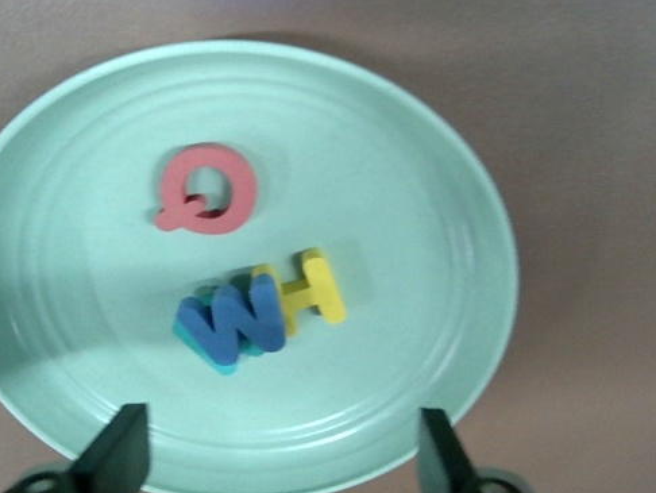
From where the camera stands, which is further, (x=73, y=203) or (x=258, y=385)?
(x=258, y=385)

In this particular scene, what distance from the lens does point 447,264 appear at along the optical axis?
0.671 ft

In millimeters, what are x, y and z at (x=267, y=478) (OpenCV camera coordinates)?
(-28, 108, 242)

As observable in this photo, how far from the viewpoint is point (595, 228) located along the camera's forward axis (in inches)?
8.46

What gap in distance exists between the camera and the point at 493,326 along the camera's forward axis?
0.656 ft

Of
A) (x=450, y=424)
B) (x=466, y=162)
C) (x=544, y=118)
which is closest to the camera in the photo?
(x=450, y=424)

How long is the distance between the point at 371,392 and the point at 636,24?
174mm

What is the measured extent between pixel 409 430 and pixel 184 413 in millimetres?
102

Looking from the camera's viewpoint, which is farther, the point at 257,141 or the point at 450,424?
the point at 257,141

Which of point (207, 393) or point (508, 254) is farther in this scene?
point (207, 393)

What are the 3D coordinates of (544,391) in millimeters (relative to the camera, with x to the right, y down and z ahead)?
(106, 71, 258)

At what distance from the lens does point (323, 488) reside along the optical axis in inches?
9.30

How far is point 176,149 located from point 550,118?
0.439ft

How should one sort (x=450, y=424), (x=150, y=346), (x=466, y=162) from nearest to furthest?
(x=450, y=424) → (x=466, y=162) → (x=150, y=346)

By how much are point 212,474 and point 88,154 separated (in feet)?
0.505

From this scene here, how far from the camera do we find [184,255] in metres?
0.200

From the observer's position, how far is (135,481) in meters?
0.141

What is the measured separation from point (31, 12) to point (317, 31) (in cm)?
8.9

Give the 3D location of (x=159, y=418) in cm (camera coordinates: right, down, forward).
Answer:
(-7.6, 7.8, 23.6)

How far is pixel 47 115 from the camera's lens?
0.502 ft

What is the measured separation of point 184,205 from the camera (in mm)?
183

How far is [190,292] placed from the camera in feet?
0.682

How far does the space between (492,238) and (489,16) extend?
0.074 meters
